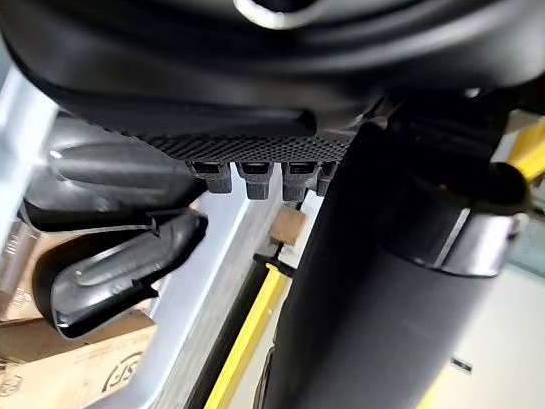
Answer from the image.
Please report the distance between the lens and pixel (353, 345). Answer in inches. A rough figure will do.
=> 2 inches
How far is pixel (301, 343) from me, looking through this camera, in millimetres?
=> 67 millimetres
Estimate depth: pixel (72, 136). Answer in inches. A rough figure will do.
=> 13 inches
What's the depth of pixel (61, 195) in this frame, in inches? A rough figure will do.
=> 14 inches
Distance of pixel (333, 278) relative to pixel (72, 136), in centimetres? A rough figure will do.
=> 36 centimetres
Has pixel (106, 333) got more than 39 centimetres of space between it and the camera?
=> yes
